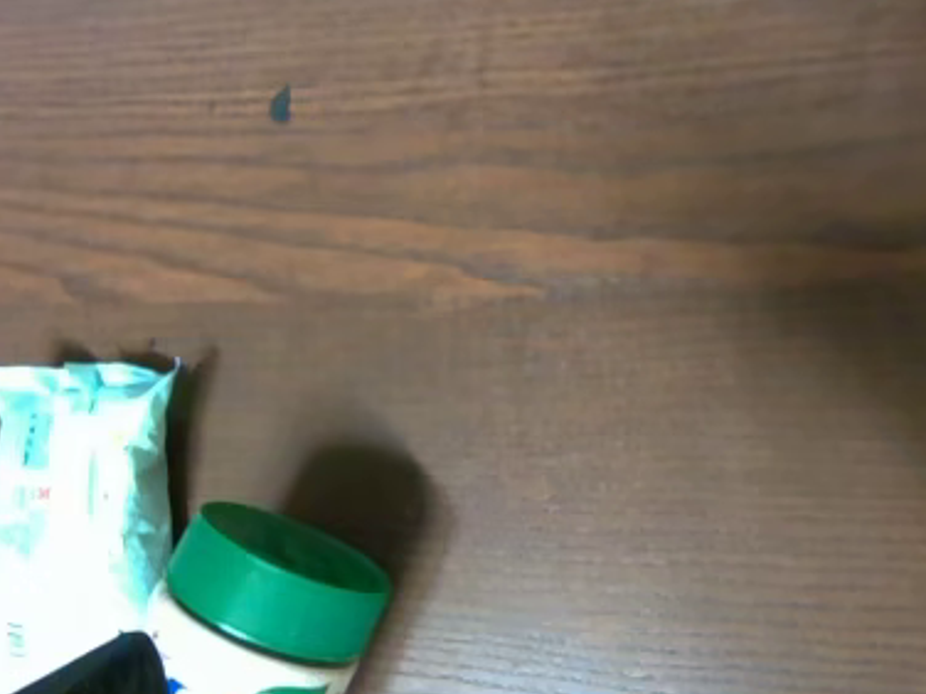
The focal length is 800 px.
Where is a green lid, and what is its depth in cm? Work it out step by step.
Location: (284, 589)
Opposite edges: (180, 544), (376, 625)
Apparent span = √((376 − 180)² + (625 − 544)²) = 212 px
True span ≈ 6.3 cm
Depth = focal length × true span ÷ apparent span = 800 × 6.3 ÷ 212 = 23.8 cm
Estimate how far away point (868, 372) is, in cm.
26.1
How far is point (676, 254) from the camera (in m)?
0.281
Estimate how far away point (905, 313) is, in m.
0.262
